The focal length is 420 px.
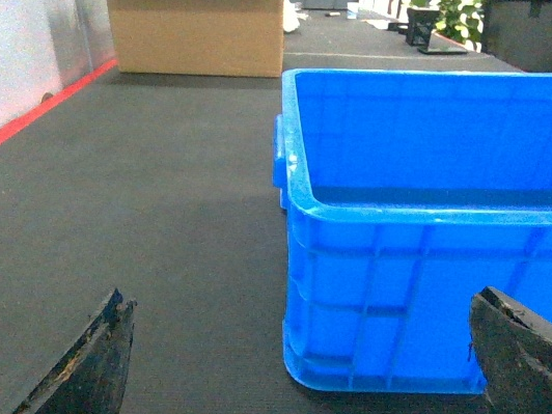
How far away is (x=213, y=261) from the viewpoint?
457mm

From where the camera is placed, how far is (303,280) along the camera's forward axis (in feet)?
0.915

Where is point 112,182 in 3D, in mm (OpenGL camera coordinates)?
(-243, 37, -619)

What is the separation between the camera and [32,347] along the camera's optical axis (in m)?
0.355

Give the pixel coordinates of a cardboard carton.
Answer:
(197, 23)

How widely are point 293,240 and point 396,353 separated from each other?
11.1 cm

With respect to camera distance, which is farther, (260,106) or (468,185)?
(260,106)

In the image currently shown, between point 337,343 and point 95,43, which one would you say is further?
point 95,43

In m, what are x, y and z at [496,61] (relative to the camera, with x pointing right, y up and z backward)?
(0.745, 0.493, -1.436)

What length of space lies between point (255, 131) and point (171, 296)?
0.465m

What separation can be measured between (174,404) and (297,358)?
0.324ft

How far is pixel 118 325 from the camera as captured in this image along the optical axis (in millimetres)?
91

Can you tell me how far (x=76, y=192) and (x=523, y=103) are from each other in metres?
0.600

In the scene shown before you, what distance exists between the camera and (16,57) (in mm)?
853

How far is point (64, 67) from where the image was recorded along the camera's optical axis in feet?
3.432

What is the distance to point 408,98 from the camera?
20.45 inches

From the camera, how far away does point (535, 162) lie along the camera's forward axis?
22.20 inches

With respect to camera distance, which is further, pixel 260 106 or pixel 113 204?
pixel 260 106
